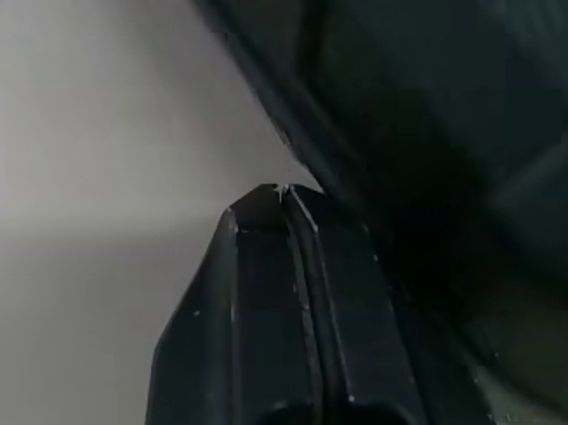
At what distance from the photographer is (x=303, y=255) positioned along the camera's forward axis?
7.4 cm

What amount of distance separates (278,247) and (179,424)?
2.3 centimetres

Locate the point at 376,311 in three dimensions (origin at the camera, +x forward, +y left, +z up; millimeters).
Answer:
(68, -9, -10)

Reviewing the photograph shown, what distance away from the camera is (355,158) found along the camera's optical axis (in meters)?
0.09

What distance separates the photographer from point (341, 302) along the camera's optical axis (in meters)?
0.07

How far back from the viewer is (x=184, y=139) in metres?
0.10

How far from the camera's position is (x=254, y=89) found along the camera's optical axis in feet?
0.34

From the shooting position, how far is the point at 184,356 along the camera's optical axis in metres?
0.07

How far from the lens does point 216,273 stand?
0.246 ft

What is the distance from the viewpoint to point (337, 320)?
66mm

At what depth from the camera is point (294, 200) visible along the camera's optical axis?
8.0 cm

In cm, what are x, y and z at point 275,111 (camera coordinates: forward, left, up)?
(9.9, 0.1, 1.5)

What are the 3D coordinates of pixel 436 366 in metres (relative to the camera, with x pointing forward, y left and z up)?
(0.067, -0.014, -0.015)
